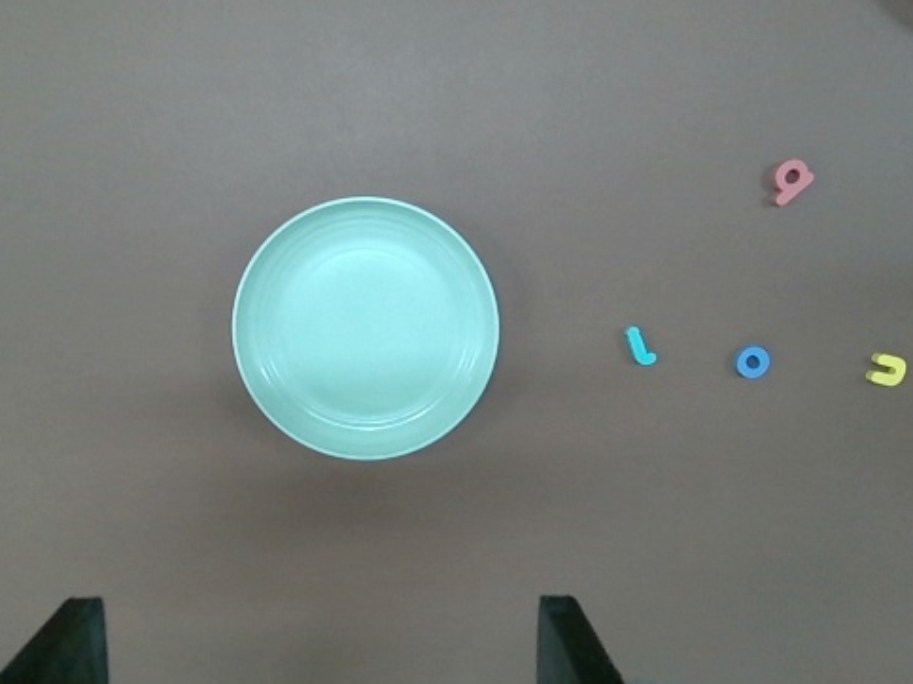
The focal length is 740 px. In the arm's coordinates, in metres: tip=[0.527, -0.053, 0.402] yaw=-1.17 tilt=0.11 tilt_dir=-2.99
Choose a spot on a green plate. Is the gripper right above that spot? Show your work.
Green plate: pixel (367, 312)
Where the gripper would land: (371, 314)
Error right in the picture ≈ -0.004 m
Error up in the picture ≈ 0.001 m
Picture right, in the arm's axes = (cos(yaw), sin(yaw)) = (cos(-1.17), sin(-1.17)) = (0.390, -0.921)
Picture up, in the arm's axes = (-sin(yaw), cos(yaw)) = (0.921, 0.390)
Move = error right × picture right + error up × picture up = -0.004 × (0.390, -0.921) + 0.001 × (0.921, 0.390) = (-0.001, 0.004) m
Target = tip + move = (0.527, -0.053) + (-0.001, 0.004) = (0.526, -0.049) m
Distance to move = √((-0.001)² + 0.004²) = 0.004 m
Lined up (within 0.02 m)? 0.004 < 0.02, so yes
